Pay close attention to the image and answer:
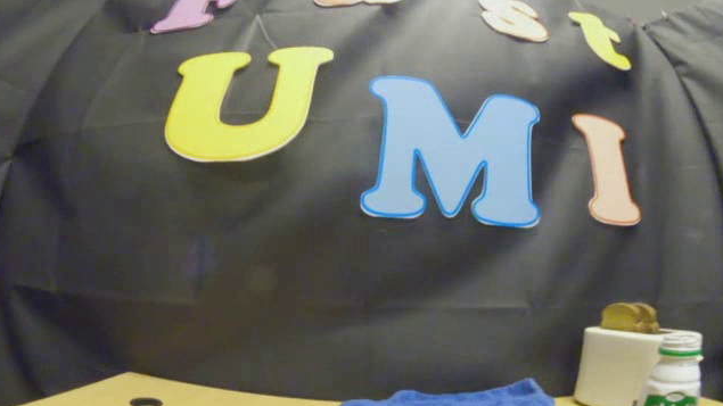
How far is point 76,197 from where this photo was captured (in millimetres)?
654

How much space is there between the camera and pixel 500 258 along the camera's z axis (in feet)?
2.17

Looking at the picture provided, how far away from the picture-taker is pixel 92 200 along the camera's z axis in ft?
2.15

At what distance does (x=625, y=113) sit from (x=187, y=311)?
1.19 m

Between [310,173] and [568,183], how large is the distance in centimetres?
54.3

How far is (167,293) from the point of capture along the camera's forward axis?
24.51 inches

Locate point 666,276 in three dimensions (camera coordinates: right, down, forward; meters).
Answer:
(0.733, 0.155, 0.637)

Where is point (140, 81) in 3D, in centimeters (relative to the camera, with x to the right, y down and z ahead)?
(-53.5, -37.2, 73.7)

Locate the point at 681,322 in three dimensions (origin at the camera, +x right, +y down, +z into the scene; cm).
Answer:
(77.1, 27.2, 57.8)

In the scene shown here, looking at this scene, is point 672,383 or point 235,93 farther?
point 235,93

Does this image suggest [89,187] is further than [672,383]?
Yes

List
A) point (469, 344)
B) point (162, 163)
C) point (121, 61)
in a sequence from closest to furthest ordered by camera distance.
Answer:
point (469, 344) < point (162, 163) < point (121, 61)

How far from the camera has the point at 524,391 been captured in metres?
0.50

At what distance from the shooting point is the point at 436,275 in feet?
2.13

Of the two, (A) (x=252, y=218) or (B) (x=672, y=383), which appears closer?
(B) (x=672, y=383)

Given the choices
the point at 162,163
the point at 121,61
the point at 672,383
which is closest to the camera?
the point at 672,383

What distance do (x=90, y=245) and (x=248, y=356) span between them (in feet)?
1.47

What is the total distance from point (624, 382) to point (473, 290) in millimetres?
346

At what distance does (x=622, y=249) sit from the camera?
2.192ft

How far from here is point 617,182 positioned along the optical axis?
2.367ft

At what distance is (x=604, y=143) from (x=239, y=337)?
0.95 meters

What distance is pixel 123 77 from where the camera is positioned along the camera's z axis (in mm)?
740

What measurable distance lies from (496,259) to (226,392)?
0.60 meters
